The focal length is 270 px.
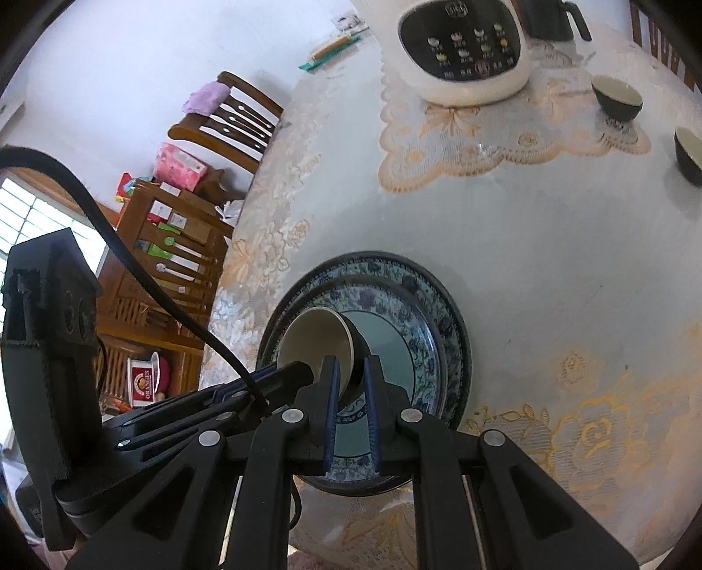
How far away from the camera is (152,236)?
53.9 centimetres

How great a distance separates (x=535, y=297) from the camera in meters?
0.139

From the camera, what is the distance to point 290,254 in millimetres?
282

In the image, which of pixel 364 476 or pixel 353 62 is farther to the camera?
pixel 353 62

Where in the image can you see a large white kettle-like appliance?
(464, 48)

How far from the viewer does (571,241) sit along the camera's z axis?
13.2 centimetres

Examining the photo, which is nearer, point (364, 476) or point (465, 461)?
point (465, 461)

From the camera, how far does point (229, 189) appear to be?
160.4cm

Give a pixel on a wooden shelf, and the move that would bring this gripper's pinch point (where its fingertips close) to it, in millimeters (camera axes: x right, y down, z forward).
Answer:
(171, 262), offset (-460, -118, 451)

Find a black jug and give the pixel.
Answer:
[548, 17]

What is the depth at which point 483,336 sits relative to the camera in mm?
151

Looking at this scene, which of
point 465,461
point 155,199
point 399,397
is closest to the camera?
point 465,461

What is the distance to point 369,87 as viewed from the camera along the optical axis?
0.343 m

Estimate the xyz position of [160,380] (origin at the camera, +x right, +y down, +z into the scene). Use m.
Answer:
(-1.087, 0.491, 1.210)

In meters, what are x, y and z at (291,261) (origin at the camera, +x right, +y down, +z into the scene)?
(-0.062, -0.035, 0.276)

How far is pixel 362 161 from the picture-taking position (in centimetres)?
27.4

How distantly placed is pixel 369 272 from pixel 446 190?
96mm

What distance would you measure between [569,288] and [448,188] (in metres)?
0.124

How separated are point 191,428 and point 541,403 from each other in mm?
174

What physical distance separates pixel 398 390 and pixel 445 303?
7.4 cm
